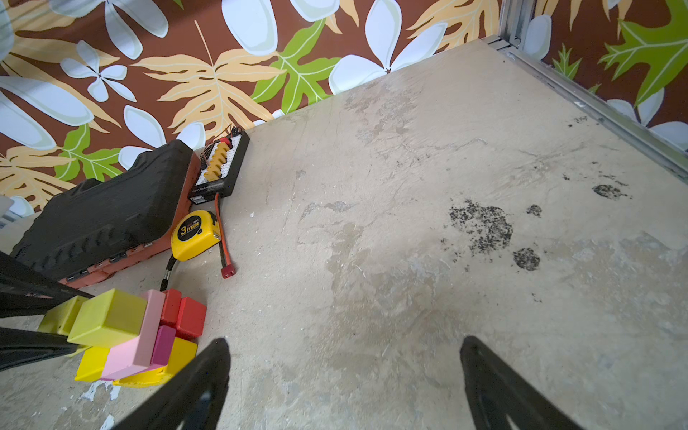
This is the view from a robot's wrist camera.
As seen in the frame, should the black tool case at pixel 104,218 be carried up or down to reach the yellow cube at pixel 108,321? down
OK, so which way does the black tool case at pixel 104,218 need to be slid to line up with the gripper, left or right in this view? right
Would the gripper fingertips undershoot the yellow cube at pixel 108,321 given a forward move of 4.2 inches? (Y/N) N
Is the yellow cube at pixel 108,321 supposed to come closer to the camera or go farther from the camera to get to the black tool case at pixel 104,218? farther
